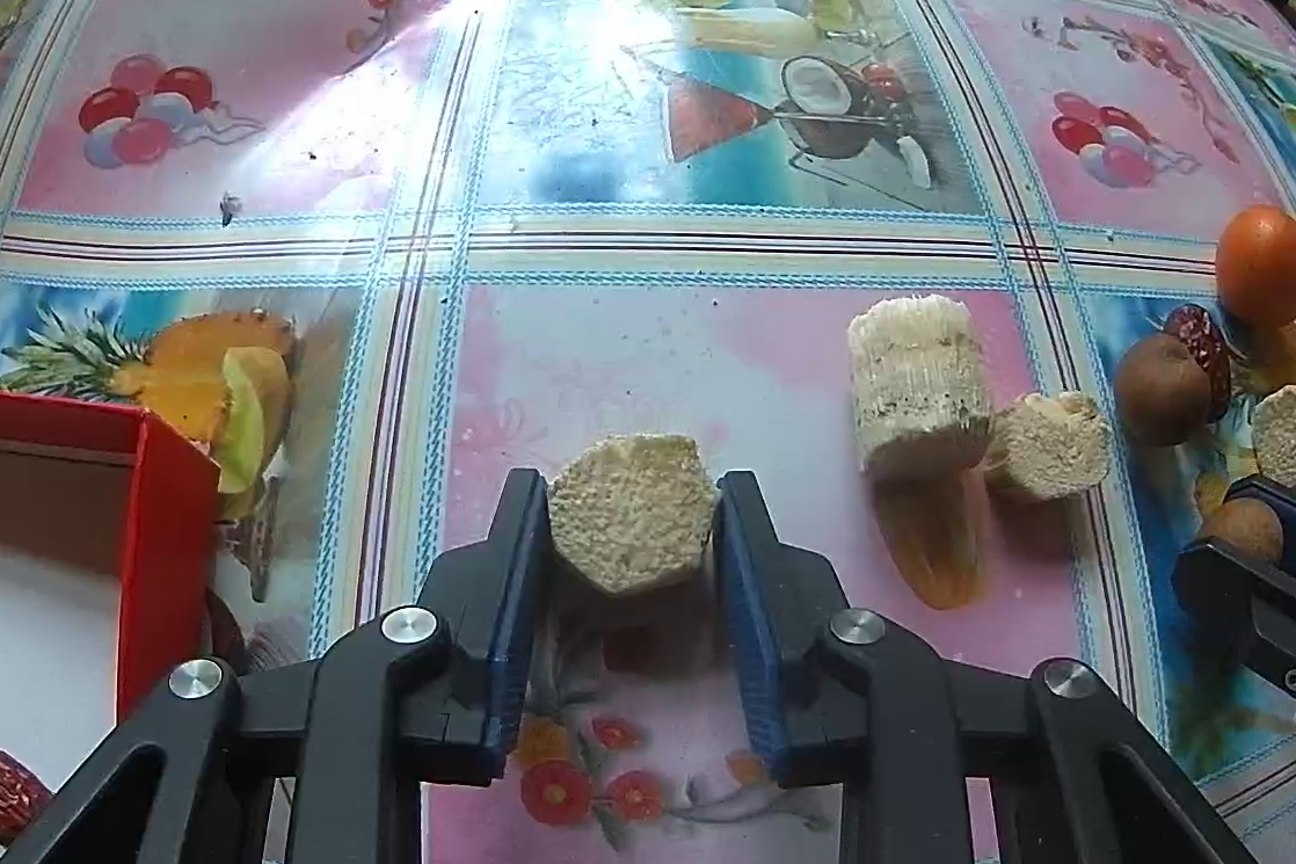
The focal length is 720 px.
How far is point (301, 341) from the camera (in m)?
0.15
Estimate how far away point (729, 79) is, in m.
0.19
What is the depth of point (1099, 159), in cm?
18.2
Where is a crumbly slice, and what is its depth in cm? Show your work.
Pixel: (633, 507)
Endpoints: (626, 436), (641, 591)
Size in pixels = √((641 − 626)² + (591 − 436)²) = 156 px
True size ≈ 2.6 cm
Distance from the camera = focal length × true size ÷ size in pixels = 720 × 2.6 ÷ 156 = 12.0 cm
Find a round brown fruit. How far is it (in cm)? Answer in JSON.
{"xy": [1160, 391], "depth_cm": 12.2}
